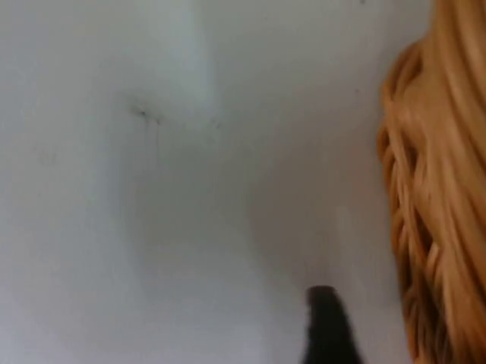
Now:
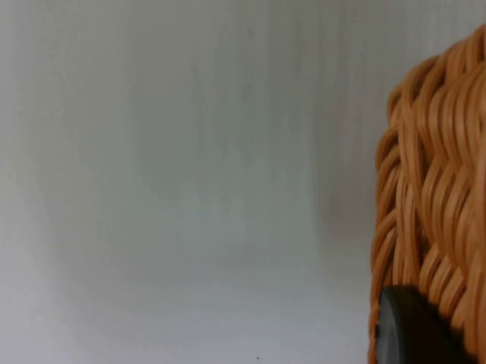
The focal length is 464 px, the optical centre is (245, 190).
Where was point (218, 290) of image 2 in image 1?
out of view
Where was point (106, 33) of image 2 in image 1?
out of view
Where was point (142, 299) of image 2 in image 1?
out of view
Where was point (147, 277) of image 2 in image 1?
out of view
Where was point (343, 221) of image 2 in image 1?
out of view
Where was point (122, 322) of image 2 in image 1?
out of view
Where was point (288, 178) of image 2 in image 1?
out of view
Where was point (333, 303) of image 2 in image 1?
out of view
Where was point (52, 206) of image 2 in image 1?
out of view
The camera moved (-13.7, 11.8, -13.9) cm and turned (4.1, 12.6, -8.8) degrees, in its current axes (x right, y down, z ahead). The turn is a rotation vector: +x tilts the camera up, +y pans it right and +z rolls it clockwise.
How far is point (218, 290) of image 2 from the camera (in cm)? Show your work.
Match in image 1: out of view, so can't triangulate
Depth ≈ 23.2 cm
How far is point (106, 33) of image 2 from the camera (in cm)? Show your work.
Match in image 1: out of view, so can't triangulate
Depth ≈ 19.2 cm
